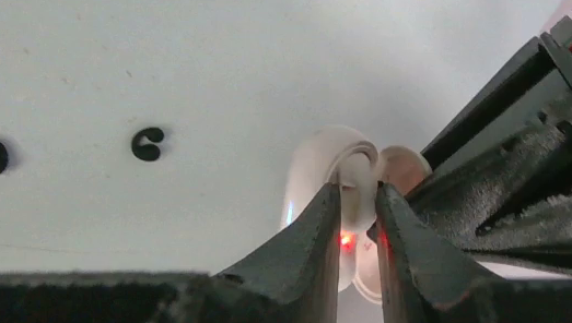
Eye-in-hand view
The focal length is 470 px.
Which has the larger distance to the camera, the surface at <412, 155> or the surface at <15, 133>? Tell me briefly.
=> Probably the surface at <15, 133>.
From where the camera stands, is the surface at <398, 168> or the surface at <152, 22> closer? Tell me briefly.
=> I'd say the surface at <398, 168>.
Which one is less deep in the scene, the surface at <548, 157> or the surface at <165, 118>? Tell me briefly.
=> It looks like the surface at <548, 157> is nearer.
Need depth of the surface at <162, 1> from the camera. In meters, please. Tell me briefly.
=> Depth: 0.332m.
